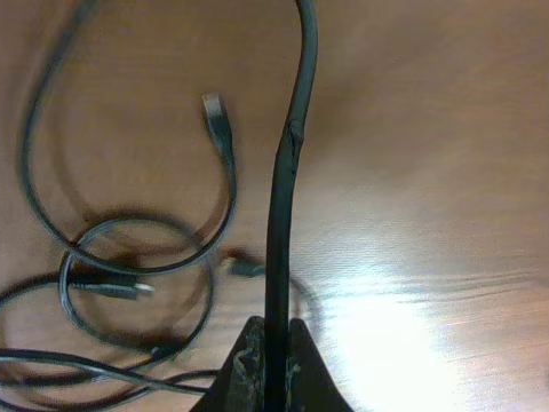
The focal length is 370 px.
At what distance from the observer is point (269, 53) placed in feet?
0.81

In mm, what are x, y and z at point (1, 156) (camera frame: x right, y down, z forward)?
(-158, -29, 217)

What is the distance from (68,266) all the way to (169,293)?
68 mm

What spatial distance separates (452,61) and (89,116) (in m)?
0.27

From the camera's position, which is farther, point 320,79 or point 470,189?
point 470,189

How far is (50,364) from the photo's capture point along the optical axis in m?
0.25

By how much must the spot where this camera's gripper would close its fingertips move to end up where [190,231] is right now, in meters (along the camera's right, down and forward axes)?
(-0.060, -0.016, 0.166)

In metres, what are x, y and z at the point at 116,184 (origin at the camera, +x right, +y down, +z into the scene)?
(-0.101, -0.014, 0.239)

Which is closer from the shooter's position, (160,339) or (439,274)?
(160,339)

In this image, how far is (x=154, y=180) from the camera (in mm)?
246

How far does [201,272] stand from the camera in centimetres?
27.1

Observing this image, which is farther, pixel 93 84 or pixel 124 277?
pixel 124 277

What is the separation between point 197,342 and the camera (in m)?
0.28

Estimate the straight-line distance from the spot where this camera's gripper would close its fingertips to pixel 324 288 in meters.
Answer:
0.22

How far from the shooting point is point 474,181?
0.33 metres

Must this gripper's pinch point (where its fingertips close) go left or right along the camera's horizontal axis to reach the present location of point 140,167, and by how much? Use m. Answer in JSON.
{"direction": "left", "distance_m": 0.088}

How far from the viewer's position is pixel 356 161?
0.29m

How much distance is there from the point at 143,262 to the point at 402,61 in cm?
23.9

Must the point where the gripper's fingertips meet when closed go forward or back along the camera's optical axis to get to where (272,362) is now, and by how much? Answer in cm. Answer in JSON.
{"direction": "back", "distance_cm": 1.8}

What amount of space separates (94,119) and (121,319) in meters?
0.14

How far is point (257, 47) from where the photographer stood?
9.65 inches

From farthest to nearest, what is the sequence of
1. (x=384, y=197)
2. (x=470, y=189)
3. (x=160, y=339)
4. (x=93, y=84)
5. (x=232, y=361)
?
(x=470, y=189)
(x=384, y=197)
(x=160, y=339)
(x=93, y=84)
(x=232, y=361)

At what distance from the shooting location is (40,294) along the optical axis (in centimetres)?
24.1

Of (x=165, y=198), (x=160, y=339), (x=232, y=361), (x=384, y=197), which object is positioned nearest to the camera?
(x=232, y=361)

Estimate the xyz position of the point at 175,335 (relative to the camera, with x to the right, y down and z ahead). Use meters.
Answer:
(-0.073, 0.096, 0.276)

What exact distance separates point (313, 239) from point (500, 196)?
0.626 feet
